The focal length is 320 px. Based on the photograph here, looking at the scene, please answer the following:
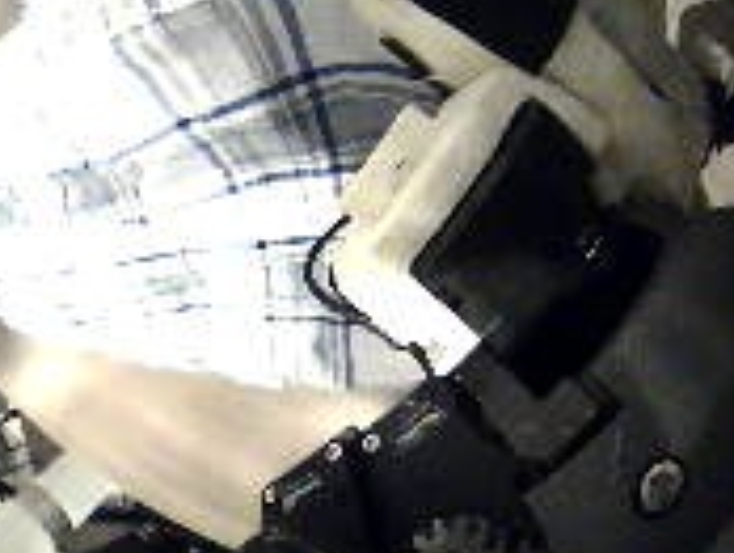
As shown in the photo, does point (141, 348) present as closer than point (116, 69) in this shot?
No

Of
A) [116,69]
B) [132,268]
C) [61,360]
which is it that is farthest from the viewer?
[61,360]

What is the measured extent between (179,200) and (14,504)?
1.514 ft

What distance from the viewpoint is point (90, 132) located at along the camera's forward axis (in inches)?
5.16

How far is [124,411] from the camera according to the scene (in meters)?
0.21

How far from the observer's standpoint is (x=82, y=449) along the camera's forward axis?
0.23m

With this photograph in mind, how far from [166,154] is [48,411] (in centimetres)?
34.3

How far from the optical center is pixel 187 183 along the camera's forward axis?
0.15 metres

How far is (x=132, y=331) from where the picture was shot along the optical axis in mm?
180

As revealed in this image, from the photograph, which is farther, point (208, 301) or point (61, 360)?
point (61, 360)

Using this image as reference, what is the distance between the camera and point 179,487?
232mm

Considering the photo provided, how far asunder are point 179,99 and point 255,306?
0.409 feet

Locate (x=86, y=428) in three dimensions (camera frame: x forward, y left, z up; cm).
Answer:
(22.1, 27.0, -16.9)

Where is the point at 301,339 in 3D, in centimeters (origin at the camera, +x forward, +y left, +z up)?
(18.1, 3.6, -3.7)

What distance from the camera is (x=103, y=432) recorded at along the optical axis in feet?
0.72

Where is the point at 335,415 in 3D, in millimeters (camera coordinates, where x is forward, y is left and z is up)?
(202, 16, -90)

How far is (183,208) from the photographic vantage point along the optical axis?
0.16 m

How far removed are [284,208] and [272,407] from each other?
0.13 metres

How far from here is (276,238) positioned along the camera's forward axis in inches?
6.45

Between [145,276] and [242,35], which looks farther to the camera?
[145,276]

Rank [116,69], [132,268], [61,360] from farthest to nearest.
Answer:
[61,360] > [132,268] > [116,69]

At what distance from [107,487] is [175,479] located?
0.25 metres

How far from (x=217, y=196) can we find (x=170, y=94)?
0.206 feet
